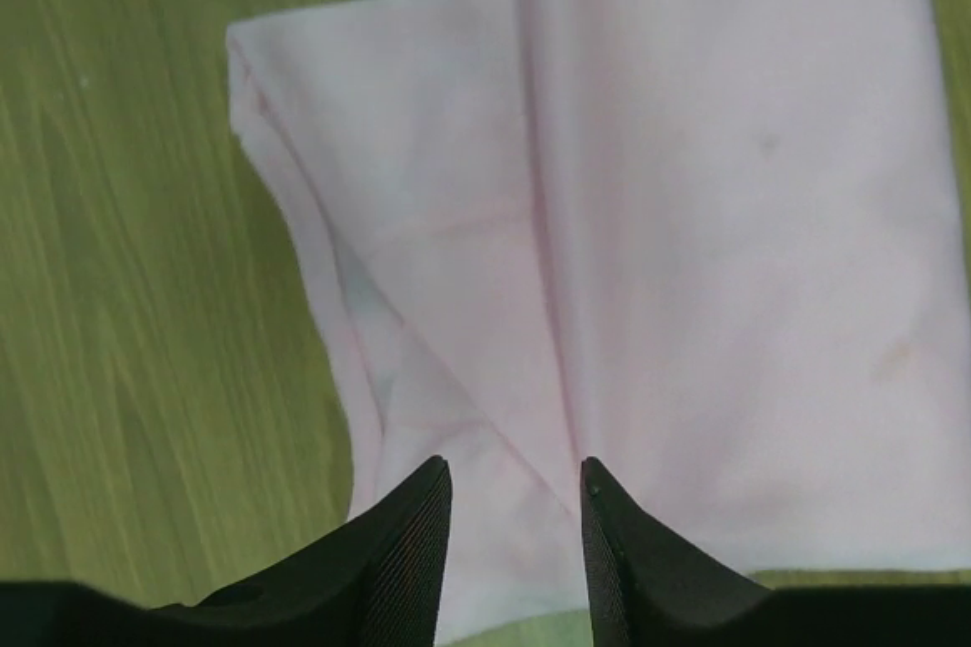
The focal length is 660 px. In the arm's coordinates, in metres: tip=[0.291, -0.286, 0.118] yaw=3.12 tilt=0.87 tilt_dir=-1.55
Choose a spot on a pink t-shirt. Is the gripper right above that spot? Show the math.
Pink t-shirt: at (669, 283)
Going straight down, the gripper lands at: (538, 426)
Error right in the image ≈ 0.048 m
Error up in the image ≈ 0.052 m
Image right, in the arm's axes = (cos(yaw), sin(yaw)) = (cos(3.12), sin(3.12)) = (-1.000, 0.022)
Image up, in the arm's axes = (-sin(yaw), cos(yaw)) = (-0.022, -1.000)
Move = error right · image right + error up · image up = 0.048 · (-1.000, 0.022) + 0.052 · (-0.022, -1.000) = (-0.049, -0.051) m
Target = tip + move = (0.291, -0.286) + (-0.049, -0.051) = (0.242, -0.337) m
Distance to move = √((-0.049)² + (-0.051)²) = 0.071 m
Lined up (within 0.02 m)? 0.071 ≥ 0.02, so no
